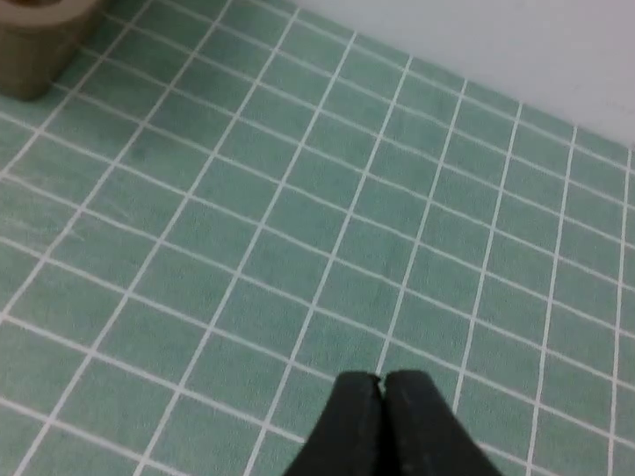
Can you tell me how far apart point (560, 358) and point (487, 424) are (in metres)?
0.076

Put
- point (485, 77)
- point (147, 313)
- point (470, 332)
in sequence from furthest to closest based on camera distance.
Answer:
point (485, 77) > point (470, 332) > point (147, 313)

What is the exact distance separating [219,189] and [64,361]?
146 millimetres

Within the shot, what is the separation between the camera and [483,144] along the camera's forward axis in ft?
1.943

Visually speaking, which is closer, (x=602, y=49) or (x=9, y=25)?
(x=9, y=25)

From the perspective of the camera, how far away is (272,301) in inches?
18.07

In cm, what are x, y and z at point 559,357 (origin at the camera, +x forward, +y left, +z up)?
(48.8, -14.9, -7.4)

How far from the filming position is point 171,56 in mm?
560

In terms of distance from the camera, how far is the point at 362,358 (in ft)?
1.480

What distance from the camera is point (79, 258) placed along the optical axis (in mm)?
444

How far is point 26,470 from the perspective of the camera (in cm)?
37.0

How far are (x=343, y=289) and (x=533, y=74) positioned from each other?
260 millimetres

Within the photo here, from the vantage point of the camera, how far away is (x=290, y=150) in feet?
1.760

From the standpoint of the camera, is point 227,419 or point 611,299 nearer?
point 227,419

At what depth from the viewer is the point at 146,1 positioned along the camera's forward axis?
588 mm

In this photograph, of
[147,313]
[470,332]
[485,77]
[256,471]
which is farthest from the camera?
[485,77]

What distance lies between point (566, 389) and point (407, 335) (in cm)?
10.2

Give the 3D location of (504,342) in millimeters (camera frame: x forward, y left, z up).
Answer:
(485, -115, -64)

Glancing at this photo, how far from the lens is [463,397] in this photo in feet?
1.485

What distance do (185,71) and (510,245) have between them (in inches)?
9.99

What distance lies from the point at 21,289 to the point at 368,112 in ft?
0.896

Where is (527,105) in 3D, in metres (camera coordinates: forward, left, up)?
(0.634, -0.169, 0.107)

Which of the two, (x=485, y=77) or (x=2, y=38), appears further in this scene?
(x=485, y=77)
